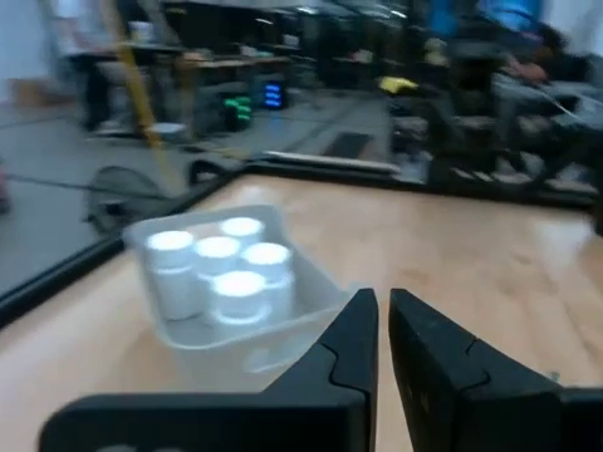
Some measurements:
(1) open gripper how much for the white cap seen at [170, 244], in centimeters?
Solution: roughly 3.4 cm
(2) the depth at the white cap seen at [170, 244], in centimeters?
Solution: Maybe 33.9 cm.
